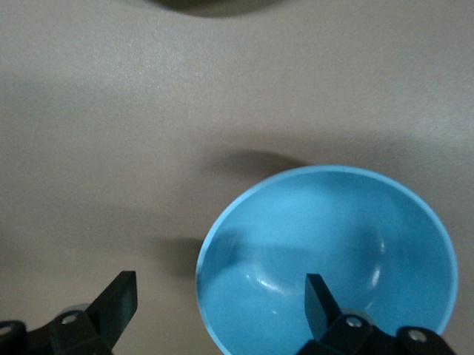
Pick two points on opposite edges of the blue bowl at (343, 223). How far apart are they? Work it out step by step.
Physical span ≈ 13.5 cm
Edge pixels: (196, 275), (449, 239)
Span in the image = √((449 - 196)² + (275 - 239)²) = 256 px
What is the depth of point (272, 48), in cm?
17.5
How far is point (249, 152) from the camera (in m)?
0.19
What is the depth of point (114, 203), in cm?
20.3
